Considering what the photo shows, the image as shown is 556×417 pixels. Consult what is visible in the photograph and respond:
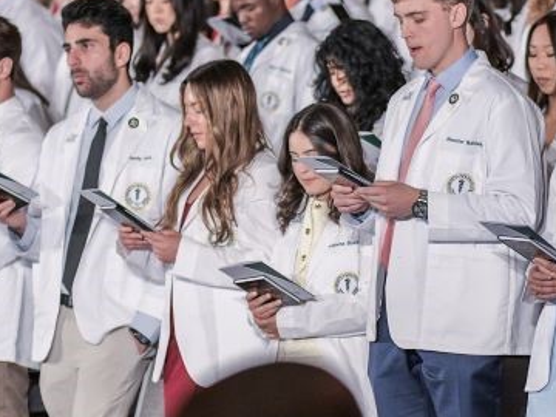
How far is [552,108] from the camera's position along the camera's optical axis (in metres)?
13.4

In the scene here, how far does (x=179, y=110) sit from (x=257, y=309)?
63.6 inches

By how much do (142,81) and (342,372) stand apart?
388 centimetres

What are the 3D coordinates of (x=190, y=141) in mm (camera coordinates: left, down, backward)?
(270, -208, -12403)

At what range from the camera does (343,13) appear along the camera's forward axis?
16.2 metres

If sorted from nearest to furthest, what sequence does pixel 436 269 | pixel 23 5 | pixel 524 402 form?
1. pixel 436 269
2. pixel 524 402
3. pixel 23 5

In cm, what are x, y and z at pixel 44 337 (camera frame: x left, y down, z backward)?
(72, 40, -1242)

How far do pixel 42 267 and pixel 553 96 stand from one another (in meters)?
1.94

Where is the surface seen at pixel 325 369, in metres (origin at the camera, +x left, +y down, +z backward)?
(-0.06, 0.20, -4.98)

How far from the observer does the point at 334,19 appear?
635 inches

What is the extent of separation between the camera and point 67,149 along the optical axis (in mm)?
12779

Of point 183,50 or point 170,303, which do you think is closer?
point 170,303

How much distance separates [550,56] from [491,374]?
2.03 meters

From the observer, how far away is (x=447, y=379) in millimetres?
11159

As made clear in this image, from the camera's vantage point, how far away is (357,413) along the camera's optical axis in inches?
192

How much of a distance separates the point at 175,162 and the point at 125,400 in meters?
0.81

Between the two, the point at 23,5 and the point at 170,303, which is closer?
the point at 170,303

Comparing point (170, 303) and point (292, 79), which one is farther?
point (292, 79)

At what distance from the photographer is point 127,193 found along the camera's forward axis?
12.5 meters

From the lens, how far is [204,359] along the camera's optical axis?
39.2ft

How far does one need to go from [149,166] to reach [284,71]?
2.29 metres

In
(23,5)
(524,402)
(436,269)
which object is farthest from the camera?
(23,5)

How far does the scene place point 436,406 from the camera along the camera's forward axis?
1128cm
